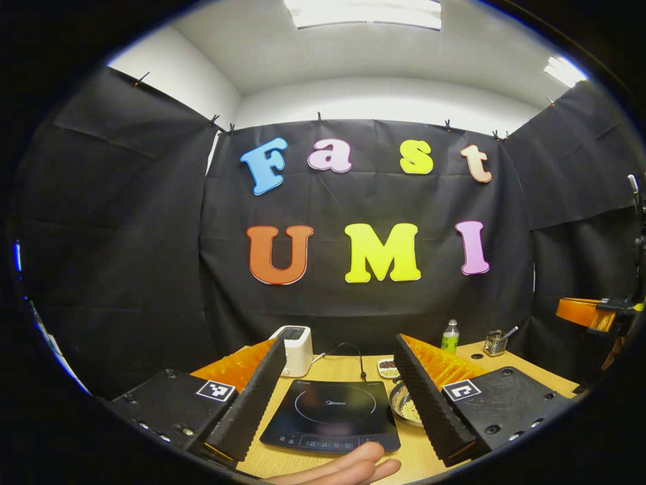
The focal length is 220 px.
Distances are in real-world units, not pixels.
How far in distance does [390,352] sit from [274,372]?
91.5 centimetres

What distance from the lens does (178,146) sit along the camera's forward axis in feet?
2.615

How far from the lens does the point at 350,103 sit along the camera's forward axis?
5.158ft

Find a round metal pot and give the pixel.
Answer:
[406,404]

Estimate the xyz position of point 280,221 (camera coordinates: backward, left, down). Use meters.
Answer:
(-0.994, 0.202, -0.113)

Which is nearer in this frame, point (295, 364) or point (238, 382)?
point (238, 382)

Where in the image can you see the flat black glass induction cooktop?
(330, 414)

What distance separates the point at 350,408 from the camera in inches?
14.45

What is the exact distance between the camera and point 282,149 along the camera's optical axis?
1.058 m

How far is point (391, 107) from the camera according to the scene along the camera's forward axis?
1.462 m

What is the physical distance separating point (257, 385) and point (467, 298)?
3.366 feet

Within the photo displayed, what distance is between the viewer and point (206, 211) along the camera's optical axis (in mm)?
983

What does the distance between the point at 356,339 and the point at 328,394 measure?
0.450 meters

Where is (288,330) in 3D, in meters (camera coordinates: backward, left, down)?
(-0.729, 0.135, 0.366)

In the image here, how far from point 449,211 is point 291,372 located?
3.401 feet

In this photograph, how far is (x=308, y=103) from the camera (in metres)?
1.679

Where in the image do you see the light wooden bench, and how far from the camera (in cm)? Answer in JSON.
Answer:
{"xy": [346, 367], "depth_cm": 66.5}

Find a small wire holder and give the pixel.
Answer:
(494, 342)

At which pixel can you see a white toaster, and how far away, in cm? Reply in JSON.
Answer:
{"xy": [295, 349], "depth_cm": 58.8}

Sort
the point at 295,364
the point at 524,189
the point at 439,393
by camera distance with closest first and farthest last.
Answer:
the point at 439,393 → the point at 295,364 → the point at 524,189

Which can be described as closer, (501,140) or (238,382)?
(238,382)

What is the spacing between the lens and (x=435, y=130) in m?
1.010
